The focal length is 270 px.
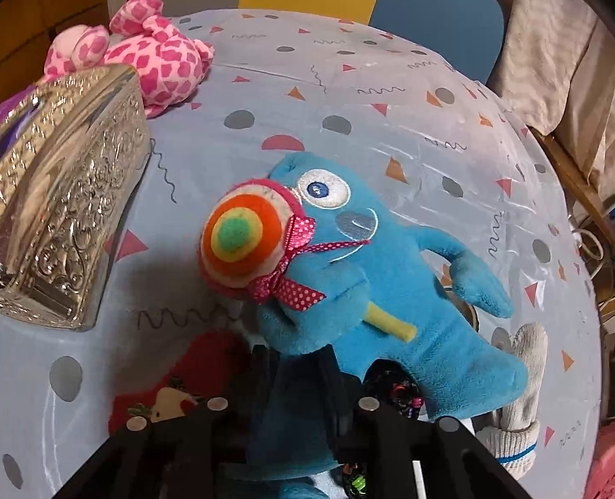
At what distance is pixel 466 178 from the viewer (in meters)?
0.269

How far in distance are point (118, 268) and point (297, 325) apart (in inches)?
5.61

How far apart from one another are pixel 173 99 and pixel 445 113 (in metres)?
0.332

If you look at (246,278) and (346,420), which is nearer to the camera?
(346,420)

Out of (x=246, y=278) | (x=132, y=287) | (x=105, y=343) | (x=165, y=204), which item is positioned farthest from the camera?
(x=165, y=204)

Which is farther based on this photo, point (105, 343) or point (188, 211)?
point (188, 211)

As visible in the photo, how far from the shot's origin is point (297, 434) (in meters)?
0.083

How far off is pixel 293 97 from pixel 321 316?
28.5 cm

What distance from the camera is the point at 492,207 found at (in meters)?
0.255

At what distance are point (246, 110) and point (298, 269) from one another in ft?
0.764

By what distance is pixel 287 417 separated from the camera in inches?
3.40

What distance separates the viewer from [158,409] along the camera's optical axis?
91mm

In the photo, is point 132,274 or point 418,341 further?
point 132,274

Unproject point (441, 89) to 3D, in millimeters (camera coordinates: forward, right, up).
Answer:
(312, 201, 244)

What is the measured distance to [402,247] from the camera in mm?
105

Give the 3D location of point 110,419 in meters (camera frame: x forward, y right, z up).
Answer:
(0.103, -0.119, -0.099)

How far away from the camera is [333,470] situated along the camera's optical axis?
0.118 metres

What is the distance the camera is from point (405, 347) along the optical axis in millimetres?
95

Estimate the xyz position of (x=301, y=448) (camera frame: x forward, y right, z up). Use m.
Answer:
(0.079, -0.001, -0.073)

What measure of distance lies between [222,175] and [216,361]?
143 mm

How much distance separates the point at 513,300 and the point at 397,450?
0.245 meters

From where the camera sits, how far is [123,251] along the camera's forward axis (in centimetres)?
15.8

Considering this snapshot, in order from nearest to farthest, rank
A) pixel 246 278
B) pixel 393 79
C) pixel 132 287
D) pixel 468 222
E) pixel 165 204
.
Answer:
pixel 246 278 < pixel 132 287 < pixel 165 204 < pixel 468 222 < pixel 393 79
